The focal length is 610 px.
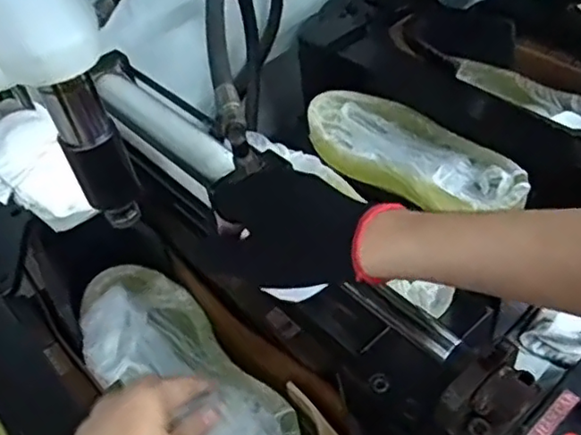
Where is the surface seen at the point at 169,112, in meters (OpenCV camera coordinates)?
(-0.122, -0.105, 0.624)

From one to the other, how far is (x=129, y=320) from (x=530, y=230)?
400 millimetres

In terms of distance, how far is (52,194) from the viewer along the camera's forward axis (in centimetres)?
49.7

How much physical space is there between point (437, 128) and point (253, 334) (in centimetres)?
34.6

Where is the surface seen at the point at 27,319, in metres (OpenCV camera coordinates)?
(-0.247, 0.096, 0.579)

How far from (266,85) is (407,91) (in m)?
0.345

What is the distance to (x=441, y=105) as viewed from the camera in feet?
2.431

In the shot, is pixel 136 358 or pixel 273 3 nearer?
pixel 136 358

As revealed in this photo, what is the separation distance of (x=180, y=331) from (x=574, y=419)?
0.424 meters

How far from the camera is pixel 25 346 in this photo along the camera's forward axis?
53.7 cm

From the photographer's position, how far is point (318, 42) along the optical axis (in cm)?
84.5

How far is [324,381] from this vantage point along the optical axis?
512 millimetres

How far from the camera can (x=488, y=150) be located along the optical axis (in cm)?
67.9

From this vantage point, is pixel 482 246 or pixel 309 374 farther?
pixel 309 374

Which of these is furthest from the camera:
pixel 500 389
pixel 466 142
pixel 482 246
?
pixel 466 142

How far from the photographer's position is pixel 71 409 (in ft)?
1.637

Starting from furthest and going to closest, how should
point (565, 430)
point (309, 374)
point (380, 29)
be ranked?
point (380, 29)
point (565, 430)
point (309, 374)

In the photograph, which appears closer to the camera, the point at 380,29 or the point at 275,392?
the point at 275,392

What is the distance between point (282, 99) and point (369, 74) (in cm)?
25.4

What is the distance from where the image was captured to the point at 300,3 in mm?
983

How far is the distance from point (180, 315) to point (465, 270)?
0.376 meters

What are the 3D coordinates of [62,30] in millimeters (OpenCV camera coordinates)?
(-113, -92, 309)

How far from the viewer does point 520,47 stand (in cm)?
83.3
